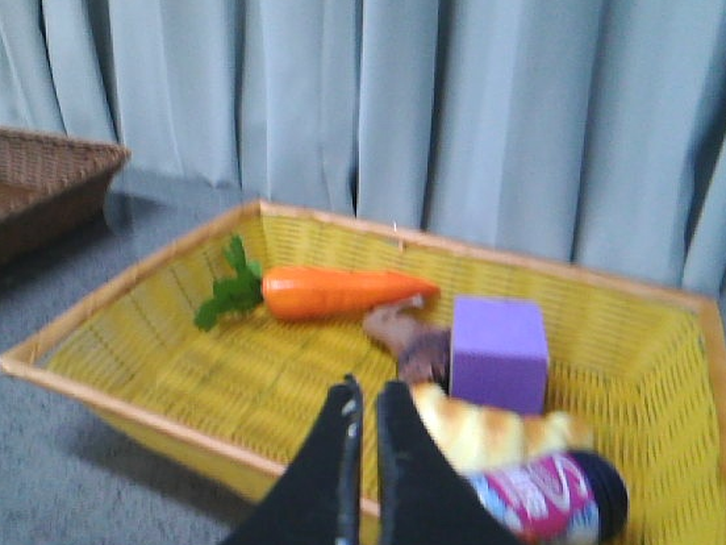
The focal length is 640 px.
Find the distance between the point at (667, 457) and the camera. (Unit: cm) Just the number.
Answer:
38.0
Of the point at (592, 446) and the point at (420, 178), which lies nearer to the camera?
Answer:
point at (592, 446)
how far between the point at (592, 446) and the point at (677, 204)
(Unit: cm) Just the number.
Answer:
32.6
